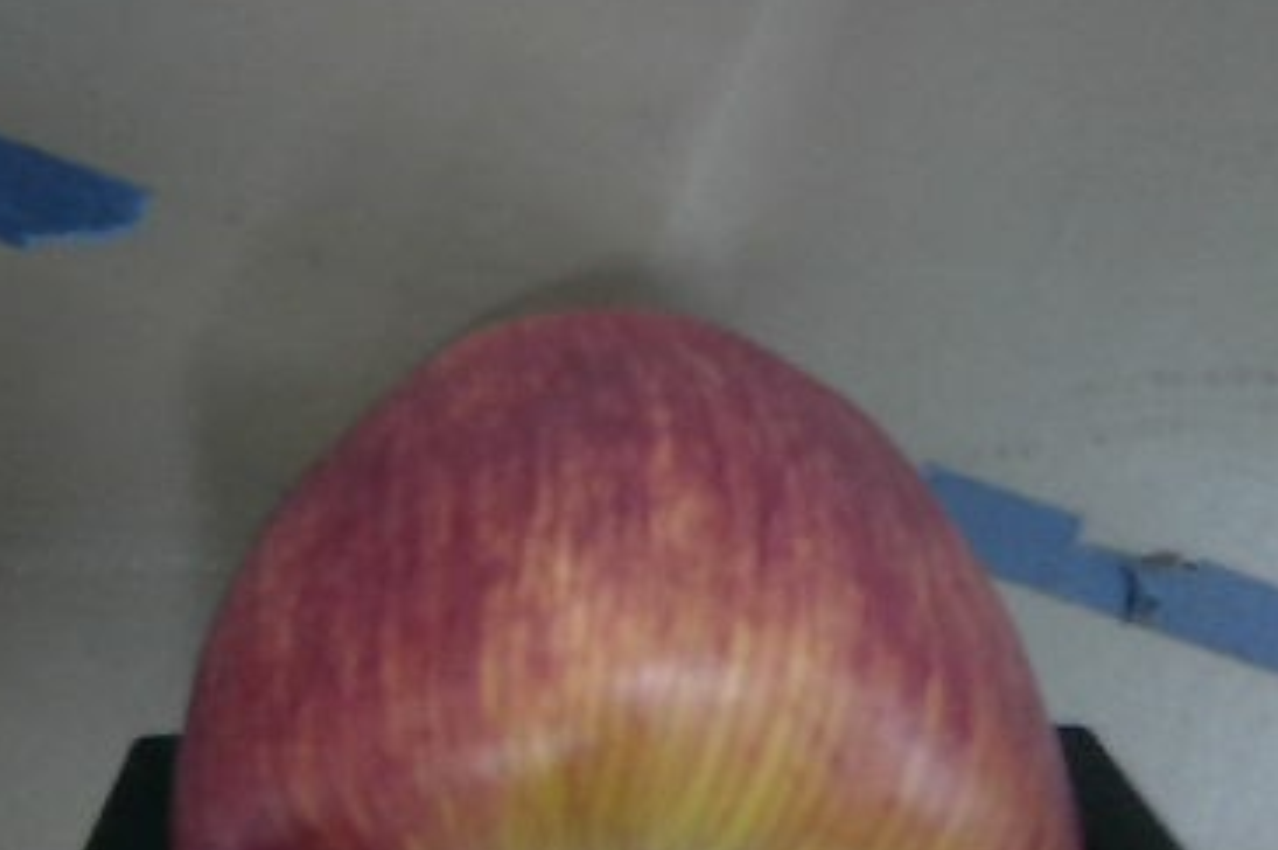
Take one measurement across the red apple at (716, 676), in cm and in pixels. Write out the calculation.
Real size ≈ 6.4 cm
Edges: (197, 676), (1031, 676)
Apparent size = 1031 - 197 = 834 px
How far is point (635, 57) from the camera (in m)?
0.164
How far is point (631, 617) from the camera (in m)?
0.111
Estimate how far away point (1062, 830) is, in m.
0.122
